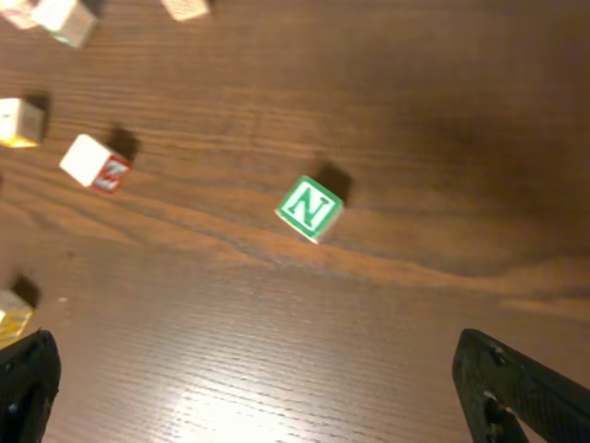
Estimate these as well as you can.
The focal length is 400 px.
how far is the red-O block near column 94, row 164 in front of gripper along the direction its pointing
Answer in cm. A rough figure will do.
20 centimeters

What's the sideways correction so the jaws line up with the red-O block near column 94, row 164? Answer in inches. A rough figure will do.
4 inches left

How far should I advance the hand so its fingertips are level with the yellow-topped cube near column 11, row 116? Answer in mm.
241 millimeters

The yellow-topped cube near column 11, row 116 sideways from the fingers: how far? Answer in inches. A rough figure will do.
7 inches left

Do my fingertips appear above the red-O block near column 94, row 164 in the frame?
no

